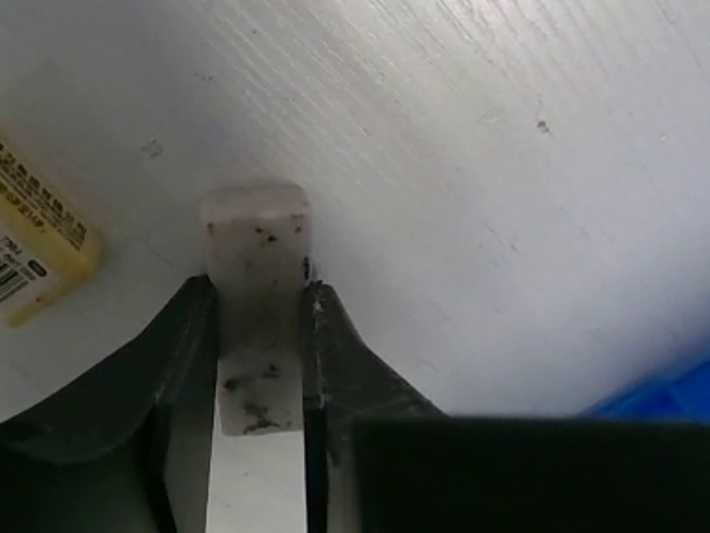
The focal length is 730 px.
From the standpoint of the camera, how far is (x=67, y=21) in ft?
0.384

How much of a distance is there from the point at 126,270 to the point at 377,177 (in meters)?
0.054

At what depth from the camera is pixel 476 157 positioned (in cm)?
14.5

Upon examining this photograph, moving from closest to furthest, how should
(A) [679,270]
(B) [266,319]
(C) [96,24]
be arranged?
(C) [96,24], (B) [266,319], (A) [679,270]

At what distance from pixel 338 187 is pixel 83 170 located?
0.049 meters

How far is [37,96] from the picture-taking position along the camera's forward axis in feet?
0.404

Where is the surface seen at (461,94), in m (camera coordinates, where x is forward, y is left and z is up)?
(0.137, -0.020, 0.032)

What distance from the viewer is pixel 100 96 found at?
0.125m

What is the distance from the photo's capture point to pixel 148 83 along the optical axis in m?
0.125

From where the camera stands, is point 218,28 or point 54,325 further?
point 54,325

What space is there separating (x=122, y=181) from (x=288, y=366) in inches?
1.99

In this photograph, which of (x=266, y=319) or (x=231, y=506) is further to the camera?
(x=231, y=506)

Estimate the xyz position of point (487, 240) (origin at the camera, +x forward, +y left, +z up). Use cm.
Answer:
(15.6, -2.8, 0.6)

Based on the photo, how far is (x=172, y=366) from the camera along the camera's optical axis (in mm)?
107

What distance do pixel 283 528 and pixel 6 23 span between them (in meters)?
0.143

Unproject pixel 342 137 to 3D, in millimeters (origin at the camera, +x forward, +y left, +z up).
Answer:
(138, 3, 25)

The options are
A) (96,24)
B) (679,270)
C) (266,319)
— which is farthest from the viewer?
(679,270)

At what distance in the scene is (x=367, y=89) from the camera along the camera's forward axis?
133 millimetres

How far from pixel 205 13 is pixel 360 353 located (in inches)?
2.50

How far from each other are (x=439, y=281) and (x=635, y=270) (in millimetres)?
45

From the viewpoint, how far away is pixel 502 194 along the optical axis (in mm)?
151

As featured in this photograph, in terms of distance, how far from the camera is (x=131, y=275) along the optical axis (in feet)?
0.481
